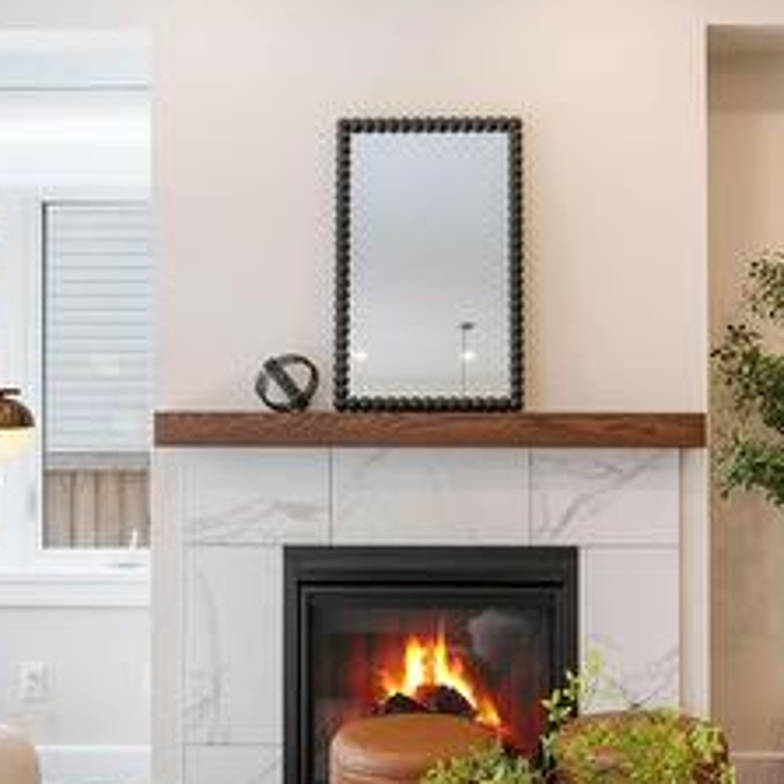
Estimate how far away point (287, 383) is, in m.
3.713
